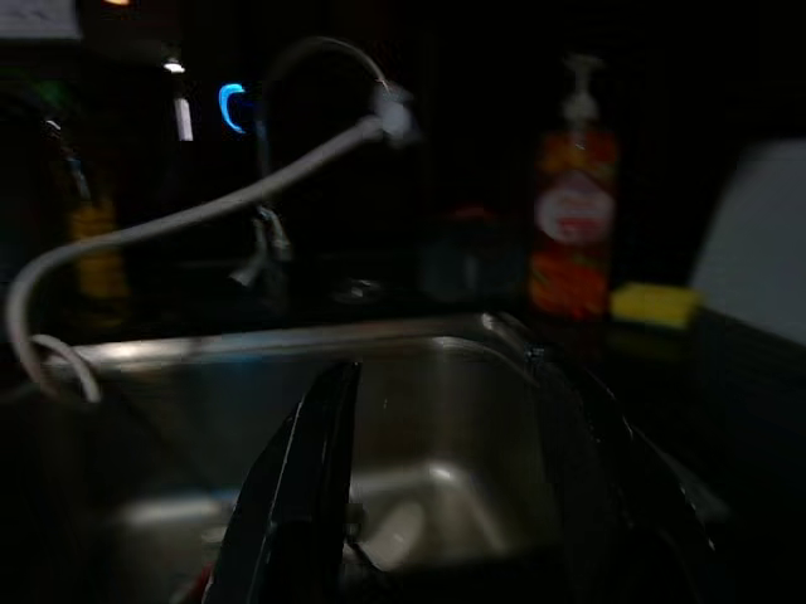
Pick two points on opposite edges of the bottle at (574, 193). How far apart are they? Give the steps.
True span ≈ 28.7 cm
Endpoints: (566, 315), (585, 56)
Span in the image = sqrt((585 - 566)^2 + (315 - 56)^2) = 260 px
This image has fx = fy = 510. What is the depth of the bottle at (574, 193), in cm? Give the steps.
Depth = focal length * true span / span in the image = 510 * 28.7 / 260 = 56.3 cm
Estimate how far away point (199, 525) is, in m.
0.61
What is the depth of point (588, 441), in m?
0.08
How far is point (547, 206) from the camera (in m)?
0.58
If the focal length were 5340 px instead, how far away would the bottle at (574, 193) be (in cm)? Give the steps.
Depth = focal length * true span / span in the image = 5340 * 28.7 / 260 = 589.5 cm
